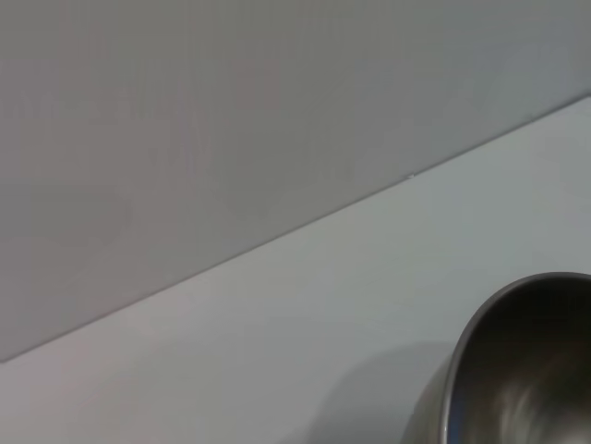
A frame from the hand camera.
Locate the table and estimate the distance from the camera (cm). (277, 305), 42.4 centimeters
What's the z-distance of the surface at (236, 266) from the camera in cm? 44.5
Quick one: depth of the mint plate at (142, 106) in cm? No mint plate in this image.
